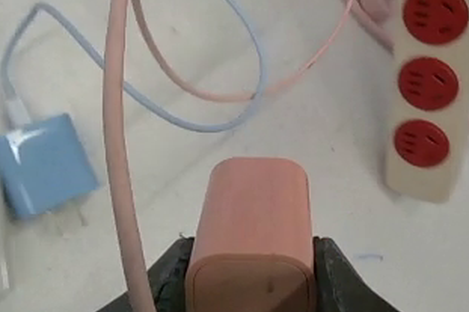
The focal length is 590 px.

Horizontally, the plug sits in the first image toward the left.
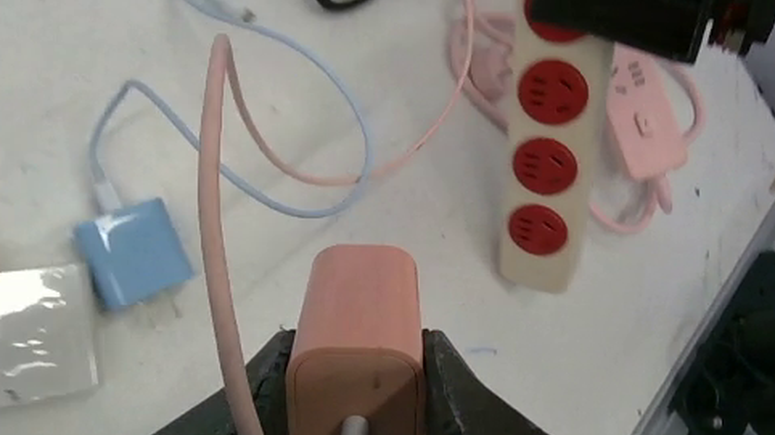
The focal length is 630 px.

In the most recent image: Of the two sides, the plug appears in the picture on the left.
